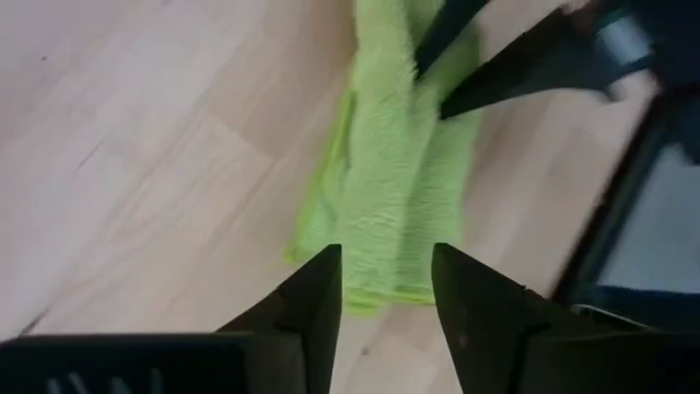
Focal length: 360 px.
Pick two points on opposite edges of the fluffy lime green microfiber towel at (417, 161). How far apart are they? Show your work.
Physical span ≈ 7.8 cm
Edges: (329, 138), (466, 175)
Span in pixels = √((466 − 329)² + (175 − 138)²) = 142 px
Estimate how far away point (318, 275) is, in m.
0.08
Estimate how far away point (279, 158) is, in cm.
17.6
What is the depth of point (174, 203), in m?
0.16
